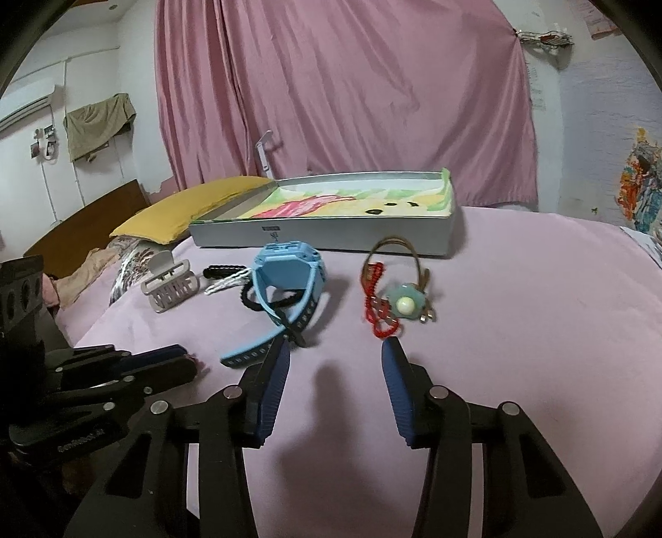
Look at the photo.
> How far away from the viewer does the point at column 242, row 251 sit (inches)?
About 11 inches.
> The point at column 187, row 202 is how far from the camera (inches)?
The point at column 187, row 202 sits about 26 inches away.
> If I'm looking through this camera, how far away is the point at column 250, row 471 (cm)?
I'd estimate 9 centimetres.
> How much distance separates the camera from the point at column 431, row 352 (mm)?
Estimated at 137 millimetres.
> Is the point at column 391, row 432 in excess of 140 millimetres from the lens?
No
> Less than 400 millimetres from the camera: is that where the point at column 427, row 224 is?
Yes
